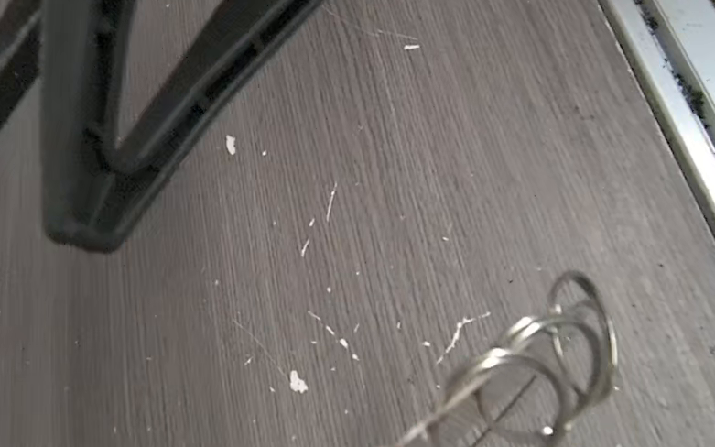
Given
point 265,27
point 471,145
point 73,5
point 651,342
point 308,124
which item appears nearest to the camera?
point 73,5

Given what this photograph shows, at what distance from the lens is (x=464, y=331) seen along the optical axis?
28.9 centimetres

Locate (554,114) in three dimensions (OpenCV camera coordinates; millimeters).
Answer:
(95, -50, 325)

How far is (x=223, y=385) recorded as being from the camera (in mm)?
296

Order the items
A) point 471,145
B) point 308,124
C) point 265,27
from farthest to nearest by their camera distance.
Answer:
point 308,124 > point 471,145 > point 265,27

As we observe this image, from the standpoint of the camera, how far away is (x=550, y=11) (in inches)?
13.77

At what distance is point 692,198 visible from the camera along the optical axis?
0.974 ft

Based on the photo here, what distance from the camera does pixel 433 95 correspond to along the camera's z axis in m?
0.341

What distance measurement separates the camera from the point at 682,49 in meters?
0.326

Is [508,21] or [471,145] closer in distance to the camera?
[471,145]

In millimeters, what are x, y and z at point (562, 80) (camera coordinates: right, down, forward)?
(101, -68, 332)

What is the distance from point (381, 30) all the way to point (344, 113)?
0.179 feet

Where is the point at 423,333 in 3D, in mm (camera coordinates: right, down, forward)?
(28, 48, 291)

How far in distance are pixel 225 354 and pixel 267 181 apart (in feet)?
0.303

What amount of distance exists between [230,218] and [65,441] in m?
0.139

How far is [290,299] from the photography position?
30.8 cm

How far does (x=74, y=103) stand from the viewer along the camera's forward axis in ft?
0.278

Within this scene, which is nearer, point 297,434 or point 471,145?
point 297,434

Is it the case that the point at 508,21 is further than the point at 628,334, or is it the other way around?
the point at 508,21

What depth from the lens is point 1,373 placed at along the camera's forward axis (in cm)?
31.9

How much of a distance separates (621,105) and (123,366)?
10.95 inches

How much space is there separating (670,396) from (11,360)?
1.062 feet
